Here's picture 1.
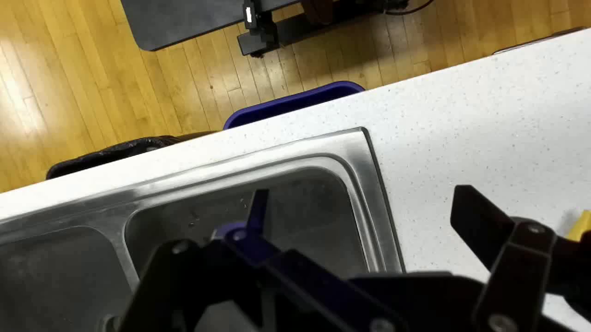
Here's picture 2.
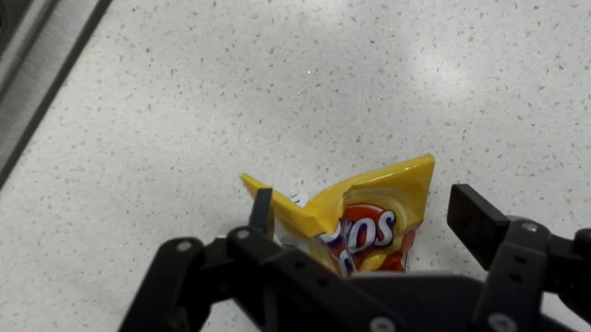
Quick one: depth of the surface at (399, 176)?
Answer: Roughly 18.7 cm from the viewpoint.
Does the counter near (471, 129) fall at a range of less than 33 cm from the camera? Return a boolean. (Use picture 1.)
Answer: False
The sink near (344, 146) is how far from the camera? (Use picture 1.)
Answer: Estimated at 44.3 cm.
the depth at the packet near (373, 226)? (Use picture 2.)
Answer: The packet near (373, 226) sits about 18.9 cm away.
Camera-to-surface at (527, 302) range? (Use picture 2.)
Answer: The surface at (527, 302) sits about 7.5 cm away.
